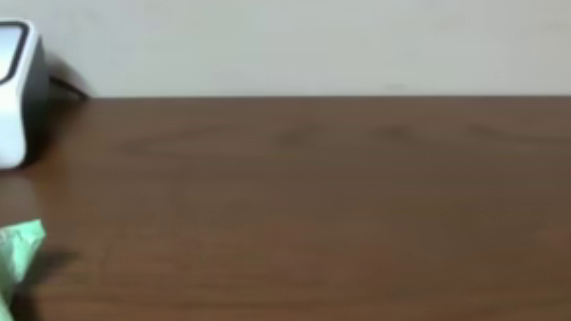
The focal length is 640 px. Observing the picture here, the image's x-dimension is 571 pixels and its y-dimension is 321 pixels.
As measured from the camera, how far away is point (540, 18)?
57.5 centimetres

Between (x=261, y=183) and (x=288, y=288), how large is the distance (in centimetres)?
12.3

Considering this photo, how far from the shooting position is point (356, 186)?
45.9 centimetres

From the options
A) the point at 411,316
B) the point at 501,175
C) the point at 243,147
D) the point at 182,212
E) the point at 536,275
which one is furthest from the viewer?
the point at 243,147

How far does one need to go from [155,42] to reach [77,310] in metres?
0.305

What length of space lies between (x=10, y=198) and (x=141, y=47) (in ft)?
0.653

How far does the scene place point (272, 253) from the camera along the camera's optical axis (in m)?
0.390

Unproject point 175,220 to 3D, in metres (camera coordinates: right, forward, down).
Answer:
(-0.075, 0.423, 0.040)

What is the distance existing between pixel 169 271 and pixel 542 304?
21.2 cm

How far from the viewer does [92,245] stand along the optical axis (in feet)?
1.308

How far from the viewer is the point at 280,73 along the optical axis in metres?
0.597

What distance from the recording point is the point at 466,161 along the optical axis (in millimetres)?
490

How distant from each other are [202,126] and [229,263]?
19.8 cm

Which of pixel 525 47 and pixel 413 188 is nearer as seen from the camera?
pixel 413 188

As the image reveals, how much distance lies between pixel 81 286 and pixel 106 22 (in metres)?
0.292

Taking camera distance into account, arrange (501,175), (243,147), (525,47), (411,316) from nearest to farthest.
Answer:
(411,316) < (501,175) < (243,147) < (525,47)

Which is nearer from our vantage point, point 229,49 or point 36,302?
point 36,302

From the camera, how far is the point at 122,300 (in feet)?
1.154

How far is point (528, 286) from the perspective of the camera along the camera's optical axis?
0.360 metres

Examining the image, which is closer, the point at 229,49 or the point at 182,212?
the point at 182,212

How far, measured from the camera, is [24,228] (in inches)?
13.80

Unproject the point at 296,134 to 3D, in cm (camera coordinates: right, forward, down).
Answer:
(0.8, 53.6, -2.1)

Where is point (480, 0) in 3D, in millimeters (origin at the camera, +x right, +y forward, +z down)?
(169, 568, -138)
